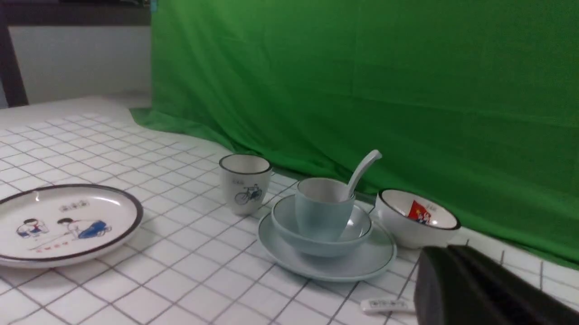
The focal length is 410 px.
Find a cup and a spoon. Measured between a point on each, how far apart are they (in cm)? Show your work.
Cup: at (246, 169), depth ≈ 61.5 cm
Spoon: at (374, 155), depth ≈ 49.1 cm
Difference across the image ≈ 17.0 cm
Depth difference = 61.5 − 49.1 = 12.4 cm
Distance = √(difference across the image² + depth difference²) = √(17.0² + 12.4²) = 21.0 cm
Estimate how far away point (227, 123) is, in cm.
84.5
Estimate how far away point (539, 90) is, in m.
0.537
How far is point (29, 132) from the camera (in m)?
0.814
